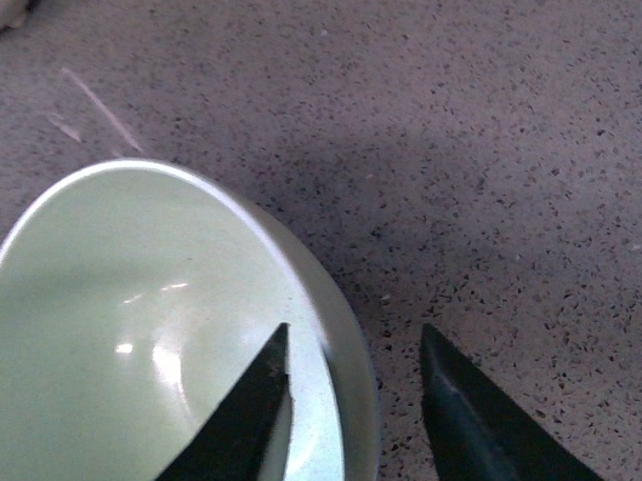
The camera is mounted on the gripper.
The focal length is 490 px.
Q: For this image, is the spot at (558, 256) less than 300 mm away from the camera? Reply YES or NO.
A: YES.
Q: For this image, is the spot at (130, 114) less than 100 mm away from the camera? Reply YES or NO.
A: NO.
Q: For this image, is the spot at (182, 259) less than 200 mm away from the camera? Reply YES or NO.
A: YES.
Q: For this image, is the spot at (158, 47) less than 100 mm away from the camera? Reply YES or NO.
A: NO.
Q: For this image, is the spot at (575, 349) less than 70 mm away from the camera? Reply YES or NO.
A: NO.
